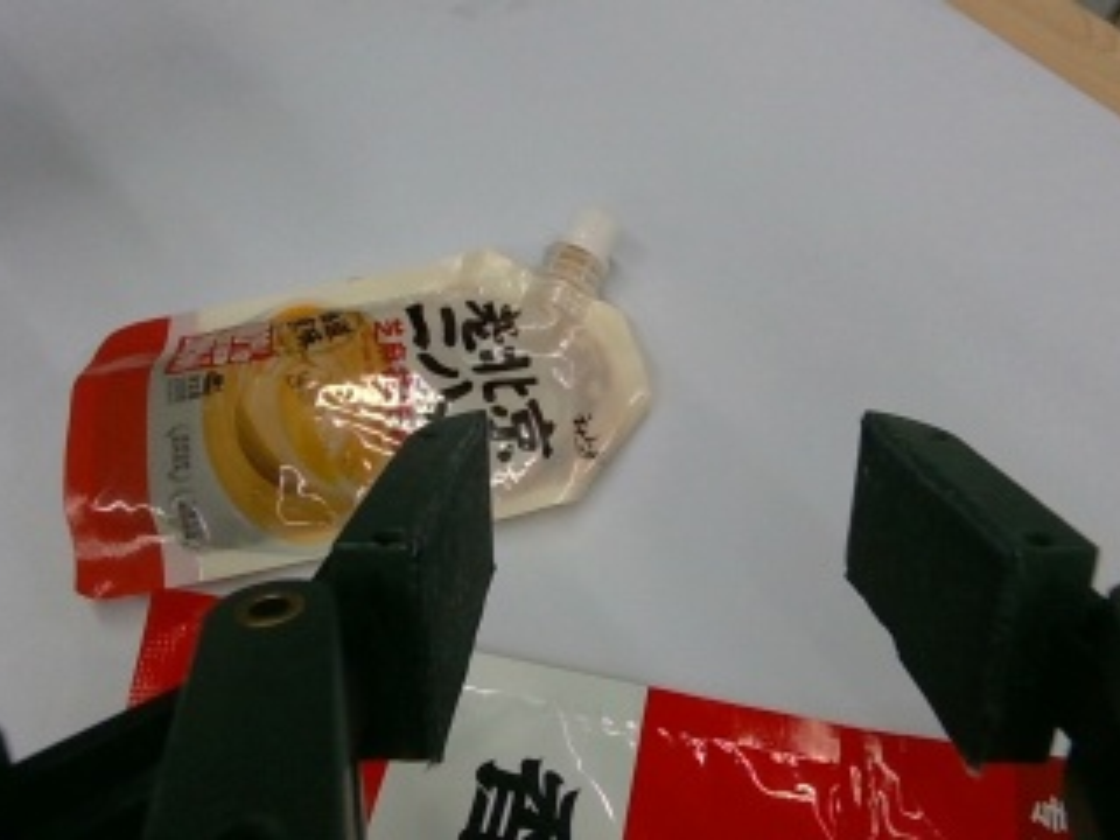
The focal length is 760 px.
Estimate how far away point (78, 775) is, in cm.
6.1
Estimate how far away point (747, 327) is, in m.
0.252
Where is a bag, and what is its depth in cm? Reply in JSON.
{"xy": [708, 771], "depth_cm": 18.4}
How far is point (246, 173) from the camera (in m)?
0.279
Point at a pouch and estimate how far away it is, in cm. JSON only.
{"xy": [341, 411], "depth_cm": 21.2}
